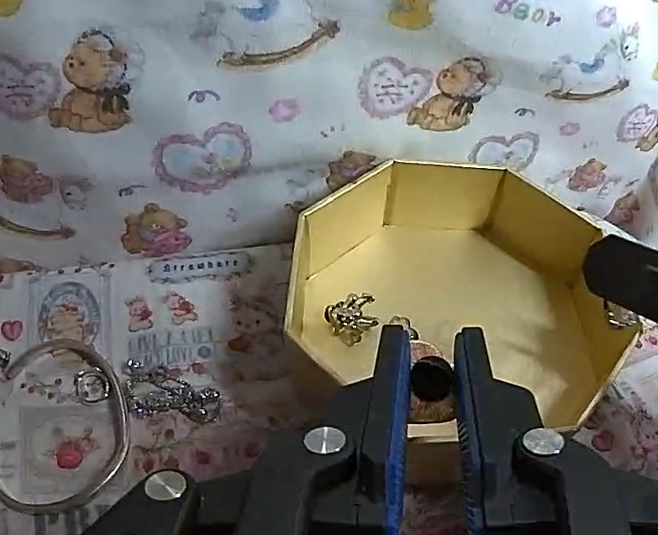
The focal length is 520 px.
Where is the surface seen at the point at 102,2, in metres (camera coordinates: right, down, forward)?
(-0.069, -0.072, 0.124)

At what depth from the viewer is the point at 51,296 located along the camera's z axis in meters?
0.189

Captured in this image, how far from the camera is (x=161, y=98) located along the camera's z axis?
15.5 centimetres

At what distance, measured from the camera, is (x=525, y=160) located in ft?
0.733

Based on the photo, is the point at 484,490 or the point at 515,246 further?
the point at 515,246

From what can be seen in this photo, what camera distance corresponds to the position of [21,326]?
17.9 centimetres

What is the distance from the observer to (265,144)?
180mm

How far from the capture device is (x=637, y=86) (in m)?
0.187

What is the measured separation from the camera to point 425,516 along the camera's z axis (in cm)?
15.1

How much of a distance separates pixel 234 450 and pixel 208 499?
9.5 centimetres

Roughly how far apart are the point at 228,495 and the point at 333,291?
5.32 inches

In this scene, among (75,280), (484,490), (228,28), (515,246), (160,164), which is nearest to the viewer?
(484,490)

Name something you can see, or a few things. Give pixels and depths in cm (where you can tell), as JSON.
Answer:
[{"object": "bangle", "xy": [76, 429]}, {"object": "gold box", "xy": [336, 253], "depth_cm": 21.1}, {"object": "gold charm", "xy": [350, 316], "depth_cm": 18.6}]

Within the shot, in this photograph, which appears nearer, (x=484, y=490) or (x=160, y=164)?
(x=484, y=490)

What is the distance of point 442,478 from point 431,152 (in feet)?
0.415

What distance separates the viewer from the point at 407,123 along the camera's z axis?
0.619 ft

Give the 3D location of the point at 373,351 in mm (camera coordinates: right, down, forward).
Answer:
(16, 31, 188)

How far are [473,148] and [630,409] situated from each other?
129 millimetres
